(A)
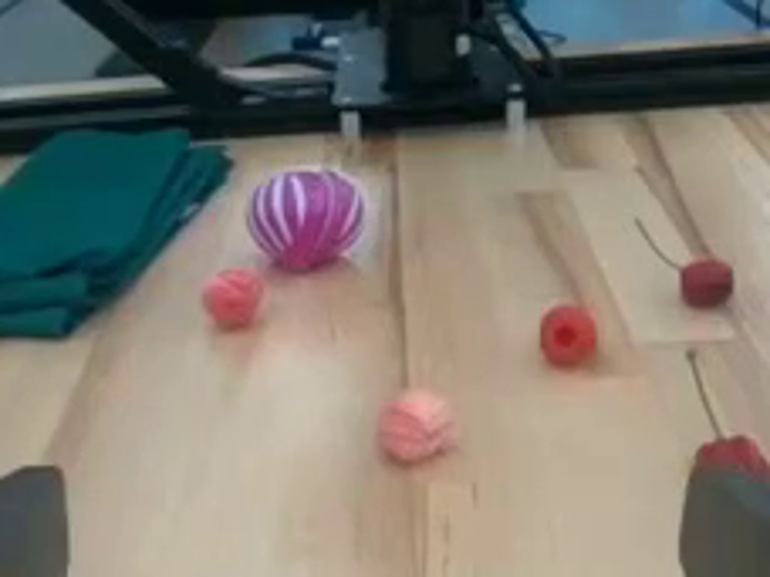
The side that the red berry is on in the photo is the right.
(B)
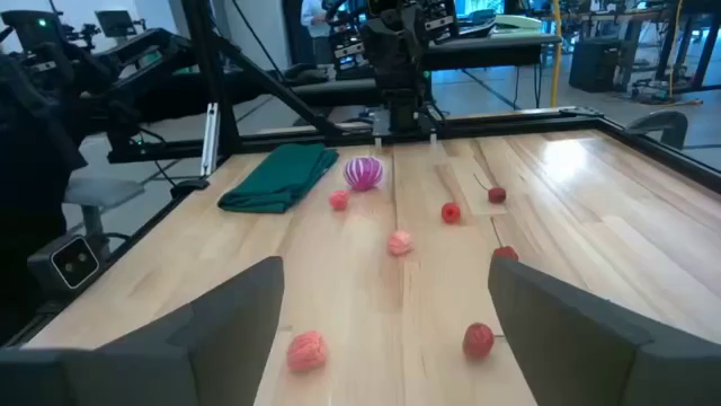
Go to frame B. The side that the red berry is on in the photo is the right.
